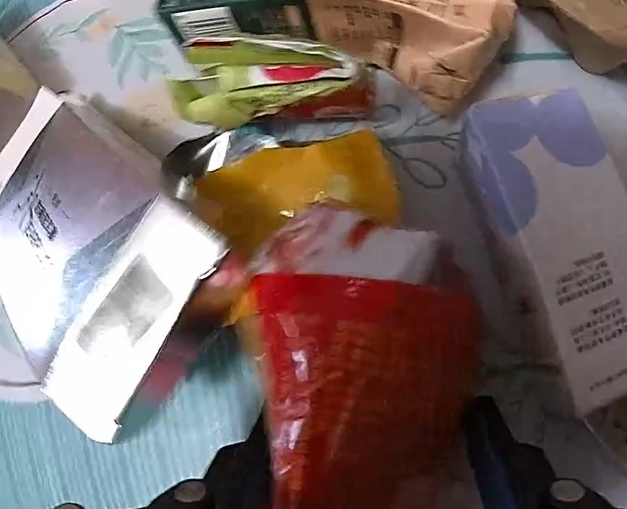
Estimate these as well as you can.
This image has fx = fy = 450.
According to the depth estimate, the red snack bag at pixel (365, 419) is 80 millimetres from the camera.
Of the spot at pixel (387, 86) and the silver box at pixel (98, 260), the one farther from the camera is the spot at pixel (387, 86).
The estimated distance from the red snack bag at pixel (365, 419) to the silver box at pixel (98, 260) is 71 millimetres.
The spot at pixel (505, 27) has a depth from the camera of 114 millimetres.
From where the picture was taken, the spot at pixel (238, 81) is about 113 millimetres away.
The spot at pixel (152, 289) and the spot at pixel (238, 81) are 59 millimetres apart.
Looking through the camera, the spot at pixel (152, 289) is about 94 millimetres away.
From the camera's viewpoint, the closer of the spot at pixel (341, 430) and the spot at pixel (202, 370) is the spot at pixel (341, 430).
